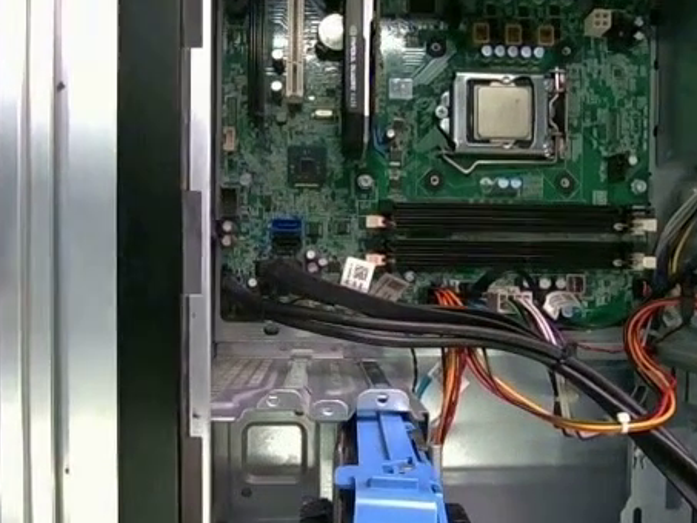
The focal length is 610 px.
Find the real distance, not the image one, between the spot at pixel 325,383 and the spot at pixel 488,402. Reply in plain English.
Around 15.9 centimetres, point to point.
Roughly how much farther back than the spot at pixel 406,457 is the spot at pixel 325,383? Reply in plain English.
Around 8.0 centimetres, I think.
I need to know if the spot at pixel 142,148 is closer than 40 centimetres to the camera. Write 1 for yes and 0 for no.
1
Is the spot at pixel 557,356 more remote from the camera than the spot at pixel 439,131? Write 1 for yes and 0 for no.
0
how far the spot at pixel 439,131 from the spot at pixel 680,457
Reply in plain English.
Roughly 20.2 centimetres.
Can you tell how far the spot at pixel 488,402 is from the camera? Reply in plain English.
I'd estimate 36.0 centimetres.
